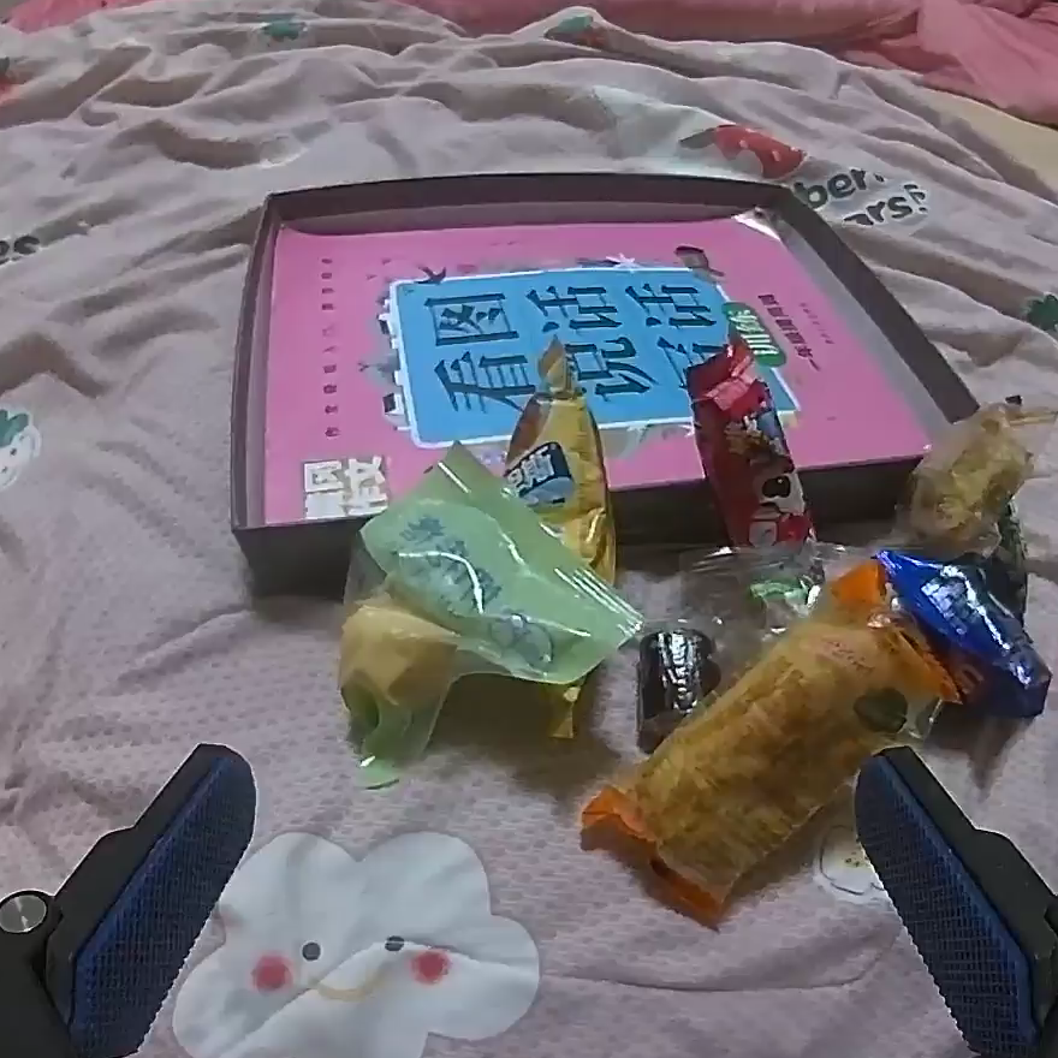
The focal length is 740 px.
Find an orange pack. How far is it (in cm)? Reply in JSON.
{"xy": [771, 742], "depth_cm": 17.7}
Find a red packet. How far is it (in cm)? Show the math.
Location: (753, 453)
Opposite edges: (711, 357), (775, 544)
Apparent size = sqrt((775 - 711)^2 + (544 - 357)^2) = 198 px
True size: about 6.1 cm
Depth = focal length * true size / apparent size = 740 * 6.1 / 198 = 22.8 cm
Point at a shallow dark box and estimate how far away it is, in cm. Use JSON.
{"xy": [530, 195], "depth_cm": 38.0}
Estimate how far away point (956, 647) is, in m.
0.208
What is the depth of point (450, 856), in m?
0.189
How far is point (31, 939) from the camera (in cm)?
5.8
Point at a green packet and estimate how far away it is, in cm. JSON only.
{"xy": [482, 598], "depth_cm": 19.8}
